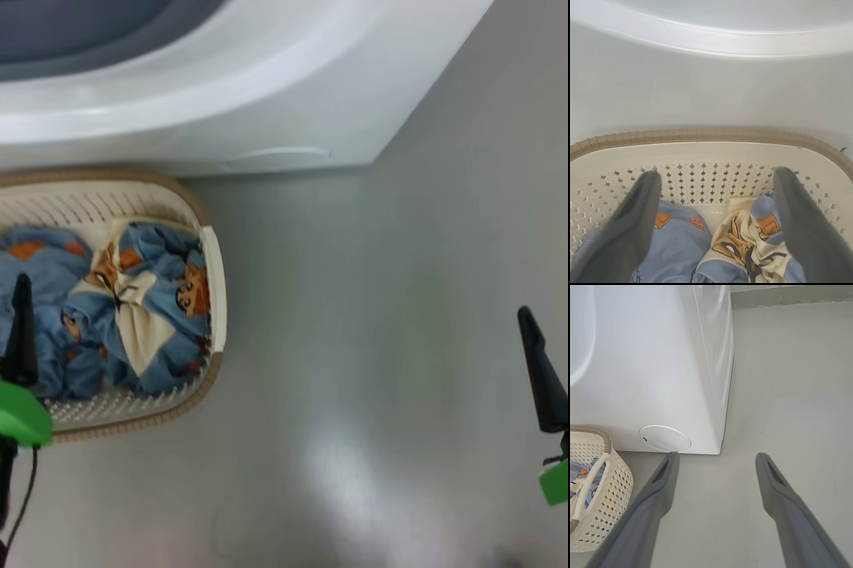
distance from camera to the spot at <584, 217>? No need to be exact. 11 in.
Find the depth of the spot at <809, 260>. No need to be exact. 3 in.
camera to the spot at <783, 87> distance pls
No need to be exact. 9 in.
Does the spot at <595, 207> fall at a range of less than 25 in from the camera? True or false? True.
